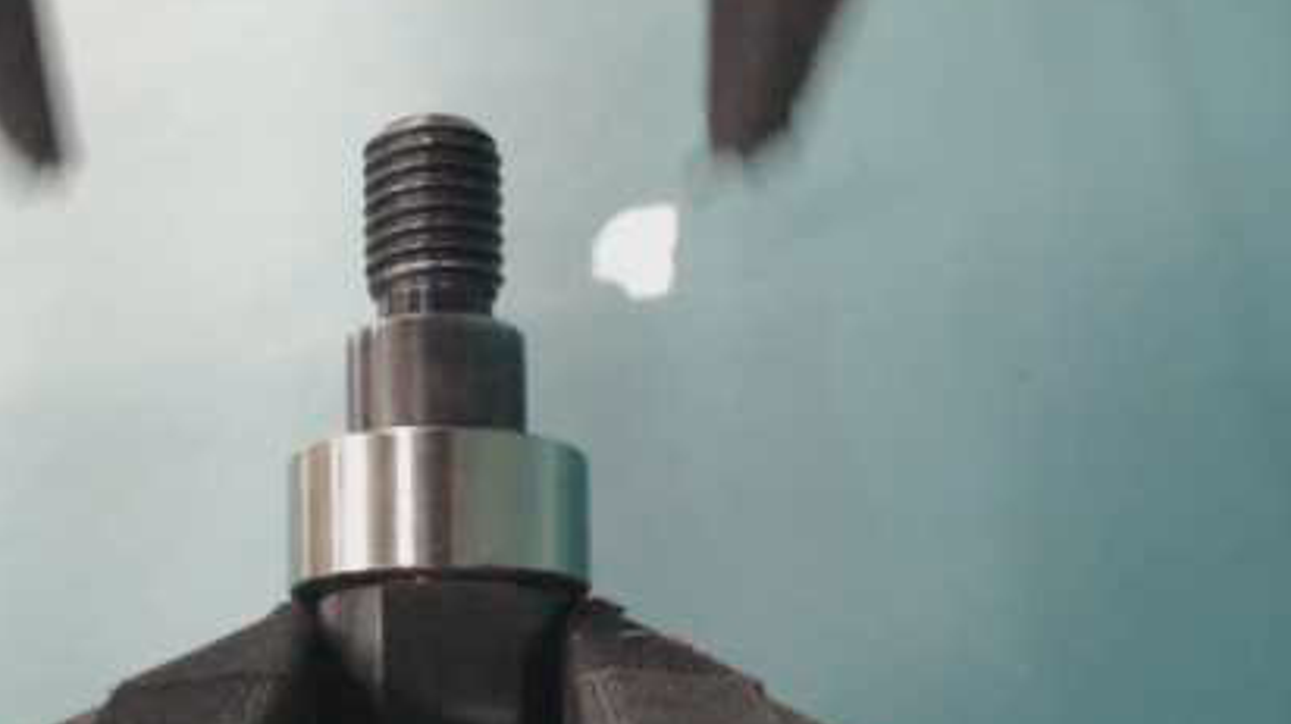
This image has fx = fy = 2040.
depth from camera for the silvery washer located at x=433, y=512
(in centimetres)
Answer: 15.5 centimetres.
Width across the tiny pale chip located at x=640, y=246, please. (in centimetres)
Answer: 1.1 centimetres.
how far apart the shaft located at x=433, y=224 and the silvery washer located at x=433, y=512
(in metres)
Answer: 0.024 metres.
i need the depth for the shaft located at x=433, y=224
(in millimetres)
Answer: 162 millimetres.
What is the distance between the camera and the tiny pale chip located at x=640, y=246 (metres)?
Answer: 0.275 metres.
